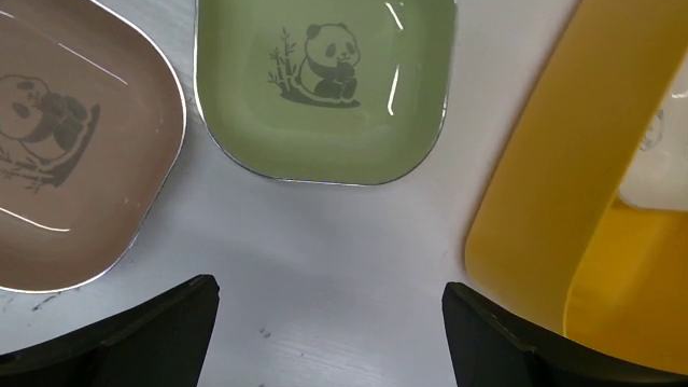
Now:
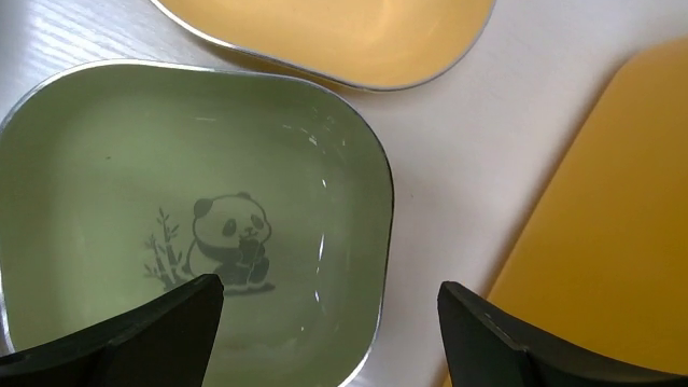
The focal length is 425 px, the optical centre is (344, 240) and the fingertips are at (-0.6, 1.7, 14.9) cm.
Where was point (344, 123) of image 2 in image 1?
out of view
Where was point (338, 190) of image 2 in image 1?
[413, 27]
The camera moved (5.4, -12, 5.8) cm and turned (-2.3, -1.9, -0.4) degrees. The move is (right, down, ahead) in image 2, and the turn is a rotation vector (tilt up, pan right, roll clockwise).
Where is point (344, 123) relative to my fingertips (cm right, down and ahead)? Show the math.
In image 1: out of view, so can't triangulate
Estimated depth ~ 17.2 cm
Right of the camera = (x - centre x) * depth / focal length = (344 - 344) * 17.2 / 425 = 0.0 cm
Down from the camera = (y - centre y) * depth / focal length = (123 - 240) * 17.2 / 425 = -4.7 cm
From the fingertips = (right, down, depth) - fingertips = (0.0, -4.7, 17.2) - (-0.6, 1.7, 14.9) = (0.6, -6.4, 2.3) cm
Would closing now pinch that exact spot? no
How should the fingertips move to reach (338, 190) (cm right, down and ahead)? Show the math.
In image 1: (413, 27)
Lens distortion: small
With the camera's turn undone = (413, 27) rotated by (2.3, 1.9, 0.4) degrees = (431, 4)
Parallax in y = 4 - 190 = -186 px
Pixels from centre = 4 - 240 = -236 px
Depth = (focal length * move down - pixels from centre * move ahead) / parallax = (425 * (-12) - (-236) * 5.8) / (-186) = (-5100 - (-1368.8)) / (-186) = -3731.2 / (-186) = 20.1 cm
Right of the camera = (x - centre x) * depth / focal length = (338 - 344) * 20.1 / 425 = -0.3 cm
Down from the camera = (y - centre y) * depth / focal length = (190 - 240) * 20.1 / 425 = -2.4 cm
From the fingertips = (right, down, depth) - fingertips = (-0.3, -2.4, 20.1) - (-0.6, 1.7, 14.9) = (0.3, -4.1, 5.2) cm
Would closing now pinch that exact spot? no
